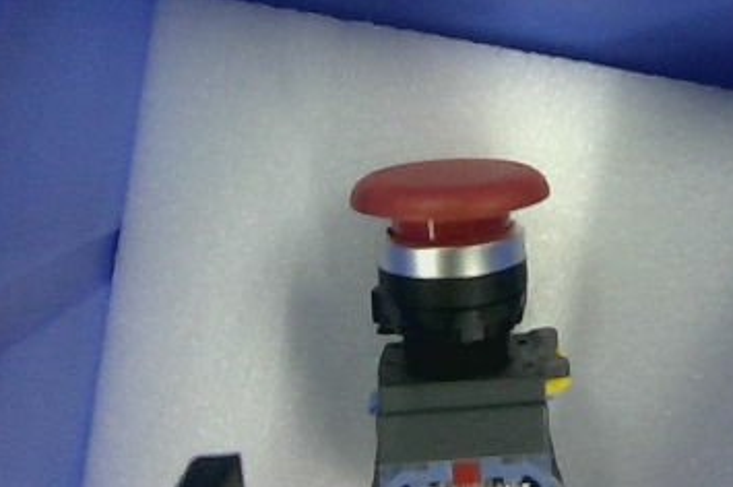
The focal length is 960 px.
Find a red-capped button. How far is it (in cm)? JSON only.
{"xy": [440, 201], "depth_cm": 17.7}
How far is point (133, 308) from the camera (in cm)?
20.7
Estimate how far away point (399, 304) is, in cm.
18.1
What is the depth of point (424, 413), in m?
0.177
